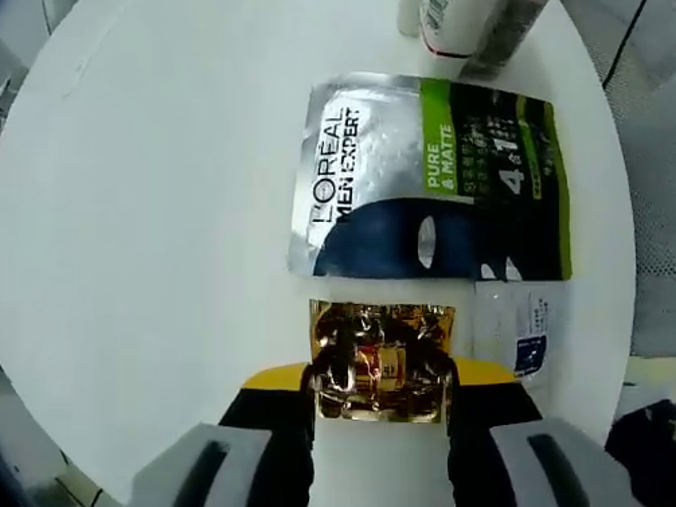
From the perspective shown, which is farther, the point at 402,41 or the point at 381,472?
the point at 402,41

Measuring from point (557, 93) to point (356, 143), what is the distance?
6.22 inches

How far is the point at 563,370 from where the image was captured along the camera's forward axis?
120 mm

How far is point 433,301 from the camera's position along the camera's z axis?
0.432 feet

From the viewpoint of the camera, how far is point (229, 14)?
0.165 meters

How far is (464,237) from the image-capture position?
130 mm

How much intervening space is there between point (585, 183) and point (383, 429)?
0.639 ft

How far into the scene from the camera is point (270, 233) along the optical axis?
14.2 cm

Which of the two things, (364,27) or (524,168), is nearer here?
(524,168)

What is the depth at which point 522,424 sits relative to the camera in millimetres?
54

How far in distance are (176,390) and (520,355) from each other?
7.88 inches

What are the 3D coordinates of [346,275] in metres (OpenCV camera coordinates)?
(0.004, 0.010, 0.134)

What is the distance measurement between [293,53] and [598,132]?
232 millimetres

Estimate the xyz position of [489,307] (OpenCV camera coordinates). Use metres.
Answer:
(0.076, 0.029, 0.129)

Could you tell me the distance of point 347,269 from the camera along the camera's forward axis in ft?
0.441

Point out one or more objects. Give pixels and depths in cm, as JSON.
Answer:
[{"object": "crinkled gold sachet", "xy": [381, 361], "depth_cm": 11.5}, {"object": "white table", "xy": [145, 206], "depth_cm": 15.1}]

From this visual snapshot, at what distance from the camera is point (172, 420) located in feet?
0.451
